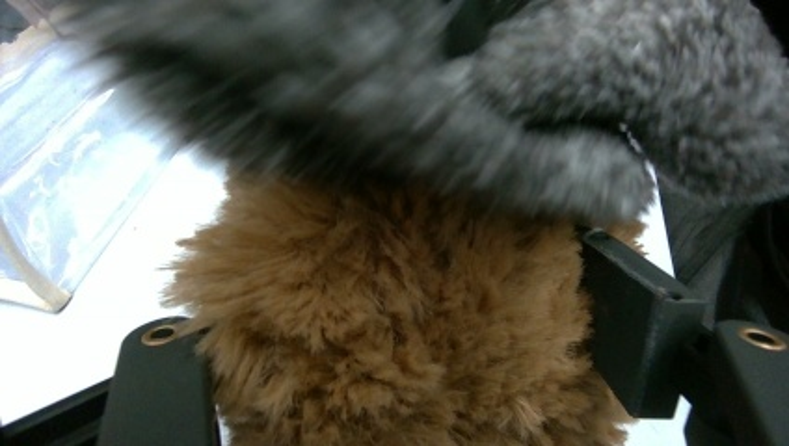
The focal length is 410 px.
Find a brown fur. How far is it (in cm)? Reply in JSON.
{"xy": [391, 370], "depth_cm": 6.5}
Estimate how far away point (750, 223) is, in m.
0.30
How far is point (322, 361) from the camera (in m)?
0.06
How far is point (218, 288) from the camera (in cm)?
6.5
